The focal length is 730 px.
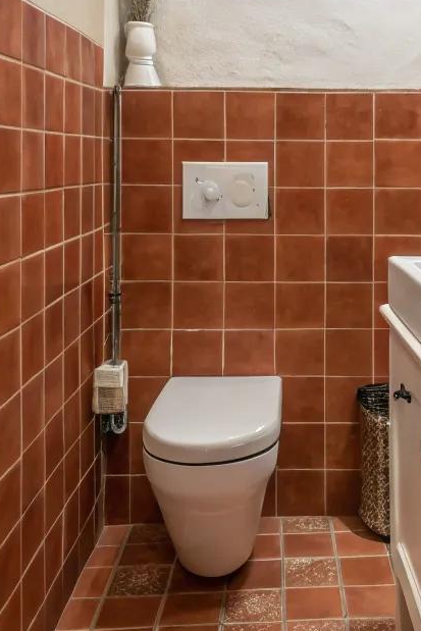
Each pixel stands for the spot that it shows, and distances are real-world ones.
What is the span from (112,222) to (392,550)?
4.03 feet

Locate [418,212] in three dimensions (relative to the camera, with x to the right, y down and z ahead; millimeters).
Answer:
(649, -320, 2197)

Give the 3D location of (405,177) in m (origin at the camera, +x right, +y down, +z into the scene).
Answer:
(0.61, -0.43, 2.19)

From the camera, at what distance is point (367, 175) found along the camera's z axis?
219cm

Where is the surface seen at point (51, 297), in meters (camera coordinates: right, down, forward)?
(-0.36, -0.06, 1.81)

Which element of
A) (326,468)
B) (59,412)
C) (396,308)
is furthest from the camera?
(326,468)

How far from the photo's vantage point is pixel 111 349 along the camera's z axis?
2.37 metres

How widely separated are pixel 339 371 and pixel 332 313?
0.60ft

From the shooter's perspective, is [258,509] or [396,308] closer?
[396,308]

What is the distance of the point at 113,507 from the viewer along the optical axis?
2.47 meters

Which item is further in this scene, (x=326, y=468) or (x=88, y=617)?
(x=326, y=468)

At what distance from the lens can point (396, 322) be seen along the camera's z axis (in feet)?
4.95

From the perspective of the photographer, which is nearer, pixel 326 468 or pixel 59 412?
pixel 59 412

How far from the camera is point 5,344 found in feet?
5.09

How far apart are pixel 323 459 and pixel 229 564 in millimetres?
496

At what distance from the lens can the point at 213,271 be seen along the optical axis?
7.56 ft

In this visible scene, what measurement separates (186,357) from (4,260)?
0.93 m

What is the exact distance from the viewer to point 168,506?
77.3 inches

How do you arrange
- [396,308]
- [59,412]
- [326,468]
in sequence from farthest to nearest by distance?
[326,468] > [59,412] > [396,308]

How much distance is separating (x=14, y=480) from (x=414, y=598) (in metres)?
0.83

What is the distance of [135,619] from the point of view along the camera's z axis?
2.00 m

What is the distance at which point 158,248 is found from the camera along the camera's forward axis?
2.32 meters

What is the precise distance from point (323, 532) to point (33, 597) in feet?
2.95
